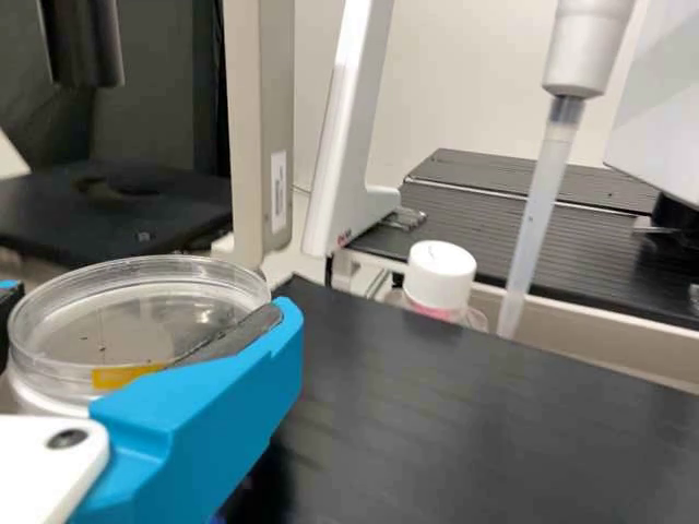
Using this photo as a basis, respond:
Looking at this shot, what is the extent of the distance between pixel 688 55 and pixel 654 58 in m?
0.056

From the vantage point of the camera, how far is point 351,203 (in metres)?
0.359

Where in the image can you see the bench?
[471,437]

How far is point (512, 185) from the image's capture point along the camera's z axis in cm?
61.9

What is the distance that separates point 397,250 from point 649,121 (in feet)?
0.910

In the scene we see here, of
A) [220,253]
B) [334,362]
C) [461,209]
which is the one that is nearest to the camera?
[334,362]

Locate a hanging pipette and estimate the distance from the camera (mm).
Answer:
(535, 218), 288 mm

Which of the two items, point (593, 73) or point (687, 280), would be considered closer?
point (593, 73)

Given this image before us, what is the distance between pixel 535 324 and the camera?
1.117ft

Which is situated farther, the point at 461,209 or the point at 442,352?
the point at 461,209

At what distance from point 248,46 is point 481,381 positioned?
21.3cm

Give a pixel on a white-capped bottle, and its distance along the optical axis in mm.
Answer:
(439, 275), 283 mm

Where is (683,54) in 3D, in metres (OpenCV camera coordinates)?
(0.281, -0.175, 0.414)

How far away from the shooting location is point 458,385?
22.8 cm

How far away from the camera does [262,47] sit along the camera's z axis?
27.1 cm

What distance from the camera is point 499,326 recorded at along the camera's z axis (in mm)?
313

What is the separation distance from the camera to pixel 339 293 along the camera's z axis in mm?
305

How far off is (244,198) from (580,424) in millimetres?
220

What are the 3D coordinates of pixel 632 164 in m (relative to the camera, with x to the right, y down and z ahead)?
(0.271, -0.093, 0.474)

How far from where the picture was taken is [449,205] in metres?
0.513
